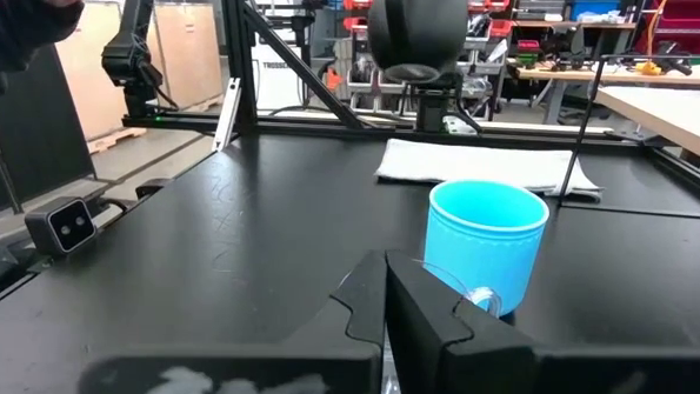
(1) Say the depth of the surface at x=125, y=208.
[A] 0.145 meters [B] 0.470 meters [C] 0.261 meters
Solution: B
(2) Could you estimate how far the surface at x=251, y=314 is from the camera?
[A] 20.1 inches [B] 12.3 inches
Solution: B
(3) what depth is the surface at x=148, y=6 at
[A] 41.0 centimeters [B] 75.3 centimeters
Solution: B
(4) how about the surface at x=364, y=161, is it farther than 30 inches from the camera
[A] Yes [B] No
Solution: B
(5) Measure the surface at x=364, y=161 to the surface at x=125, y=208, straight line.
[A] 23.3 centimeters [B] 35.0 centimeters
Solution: B
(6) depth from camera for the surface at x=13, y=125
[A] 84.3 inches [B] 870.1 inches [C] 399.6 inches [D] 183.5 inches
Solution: A
